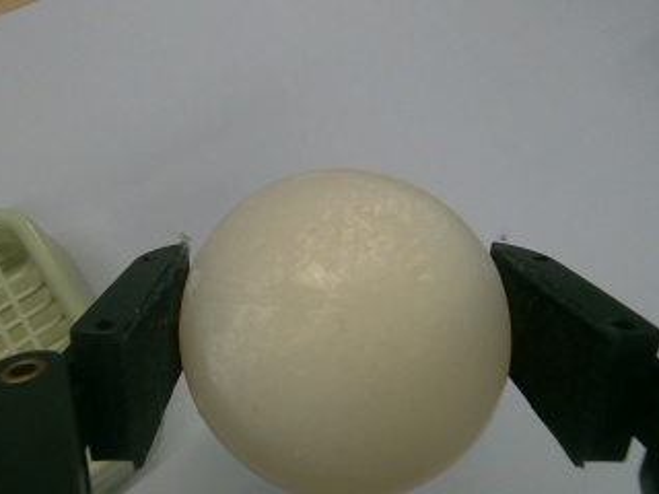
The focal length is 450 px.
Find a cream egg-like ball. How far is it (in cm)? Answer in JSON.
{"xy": [347, 340], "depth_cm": 7.5}
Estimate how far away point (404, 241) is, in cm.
8.1
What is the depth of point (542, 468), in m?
0.18
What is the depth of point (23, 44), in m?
0.28
